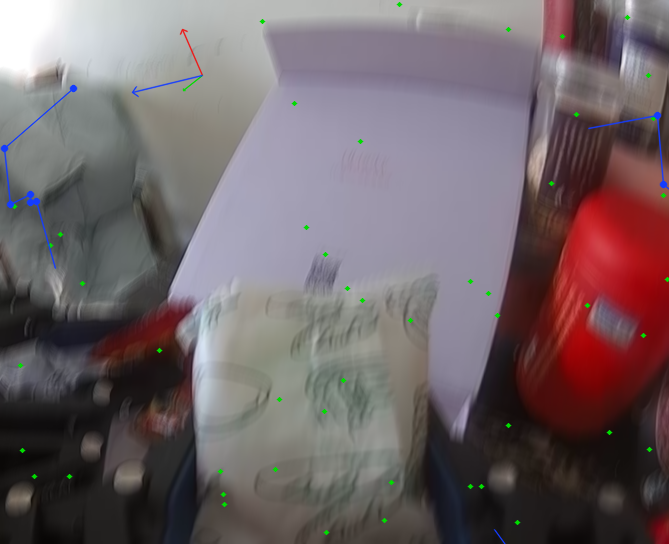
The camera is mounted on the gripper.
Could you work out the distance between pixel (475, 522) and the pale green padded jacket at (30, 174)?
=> The Euclidean distance from pixel (475, 522) to the pale green padded jacket at (30, 174) measures 80.2 centimeters.
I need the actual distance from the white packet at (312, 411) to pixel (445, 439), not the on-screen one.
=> The actual distance between the white packet at (312, 411) and pixel (445, 439) is close to 3.4 centimeters.
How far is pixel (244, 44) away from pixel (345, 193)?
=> The vector from pixel (244, 44) to pixel (345, 193) has a length of 38.3 centimeters.
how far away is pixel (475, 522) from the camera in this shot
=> Pixel (475, 522) sits 6.3 centimeters from the camera.
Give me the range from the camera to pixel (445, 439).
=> The distance from the camera to pixel (445, 439) is 8.7 centimeters.
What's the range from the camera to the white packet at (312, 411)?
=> The picture puts the white packet at (312, 411) at a depth of 8.5 centimeters.
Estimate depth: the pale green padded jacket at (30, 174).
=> Relative to the camera, the pale green padded jacket at (30, 174) sits at a depth of 55.3 centimeters.
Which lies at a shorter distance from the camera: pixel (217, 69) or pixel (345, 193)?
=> Comparing pixel (217, 69) and pixel (345, 193), the smaller distance from the camera belongs to pixel (345, 193).
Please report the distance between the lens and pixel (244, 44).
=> By my estimate, pixel (244, 44) is 49.5 centimeters from the camera.
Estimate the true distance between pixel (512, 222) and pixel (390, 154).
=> The straight-line distance between pixel (512, 222) and pixel (390, 154) is 9.8 centimeters.
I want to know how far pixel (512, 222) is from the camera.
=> The z-distance from the camera to pixel (512, 222) is 23.4 centimeters.
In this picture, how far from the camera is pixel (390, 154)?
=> Pixel (390, 154) appears at a camera distance of 27.4 centimeters.
